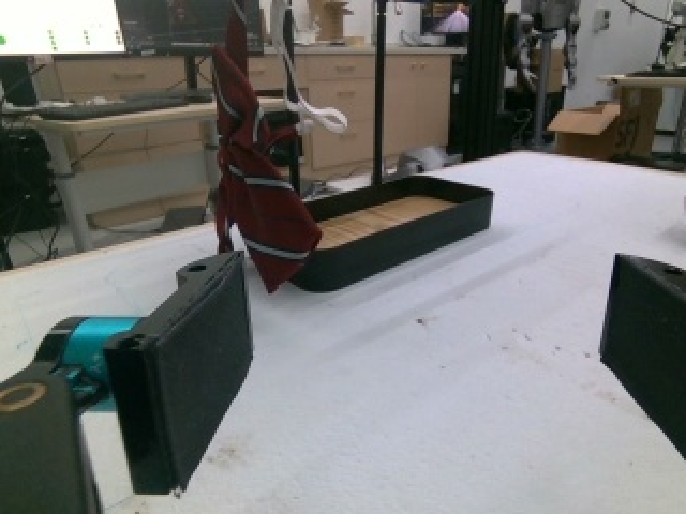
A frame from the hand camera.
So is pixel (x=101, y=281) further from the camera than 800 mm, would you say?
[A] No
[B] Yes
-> A
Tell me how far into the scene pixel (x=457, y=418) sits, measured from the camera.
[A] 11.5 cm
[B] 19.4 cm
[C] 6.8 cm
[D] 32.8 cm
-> B
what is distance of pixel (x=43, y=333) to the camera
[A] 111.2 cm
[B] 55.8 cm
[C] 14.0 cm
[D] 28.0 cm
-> D
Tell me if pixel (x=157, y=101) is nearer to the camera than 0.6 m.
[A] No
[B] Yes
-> A
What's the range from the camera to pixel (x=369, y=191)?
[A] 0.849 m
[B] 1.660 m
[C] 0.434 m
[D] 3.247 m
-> C
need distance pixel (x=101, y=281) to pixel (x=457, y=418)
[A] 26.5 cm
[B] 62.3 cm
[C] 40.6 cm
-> A
